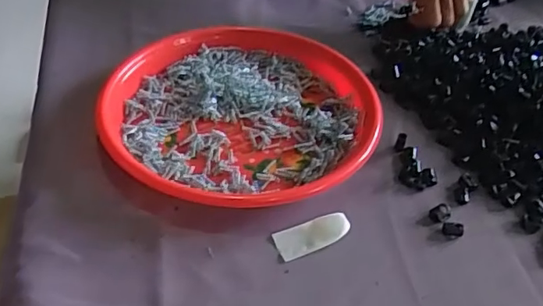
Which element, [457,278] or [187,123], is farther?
[187,123]

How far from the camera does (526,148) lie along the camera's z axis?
46.4 cm

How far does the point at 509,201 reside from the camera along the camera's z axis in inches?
17.29

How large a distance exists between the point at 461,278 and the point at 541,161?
5.38 inches

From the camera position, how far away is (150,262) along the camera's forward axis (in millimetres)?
384

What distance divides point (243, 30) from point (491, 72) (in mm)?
245

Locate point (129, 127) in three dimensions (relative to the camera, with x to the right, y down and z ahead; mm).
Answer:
(-123, -22, 478)

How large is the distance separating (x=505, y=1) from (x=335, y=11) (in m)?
0.210

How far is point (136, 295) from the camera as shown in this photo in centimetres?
36.7

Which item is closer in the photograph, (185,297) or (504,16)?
(185,297)

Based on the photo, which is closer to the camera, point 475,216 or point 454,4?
point 475,216

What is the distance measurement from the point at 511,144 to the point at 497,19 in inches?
9.58

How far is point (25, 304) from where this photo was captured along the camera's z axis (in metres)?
0.356

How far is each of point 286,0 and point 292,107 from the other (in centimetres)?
22.5

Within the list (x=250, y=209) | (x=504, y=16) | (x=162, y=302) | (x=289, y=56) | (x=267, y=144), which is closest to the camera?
(x=162, y=302)

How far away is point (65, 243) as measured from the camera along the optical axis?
0.395 meters

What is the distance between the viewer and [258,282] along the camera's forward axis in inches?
15.10

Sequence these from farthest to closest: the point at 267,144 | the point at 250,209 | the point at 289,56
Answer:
the point at 289,56, the point at 267,144, the point at 250,209

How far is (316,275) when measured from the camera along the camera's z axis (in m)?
0.387

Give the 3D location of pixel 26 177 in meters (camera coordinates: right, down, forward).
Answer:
(-0.199, 0.020, 0.448)

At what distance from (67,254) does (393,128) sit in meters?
0.293

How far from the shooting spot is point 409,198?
0.441 m

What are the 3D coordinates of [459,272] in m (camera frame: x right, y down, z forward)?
(0.133, 0.085, 0.392)
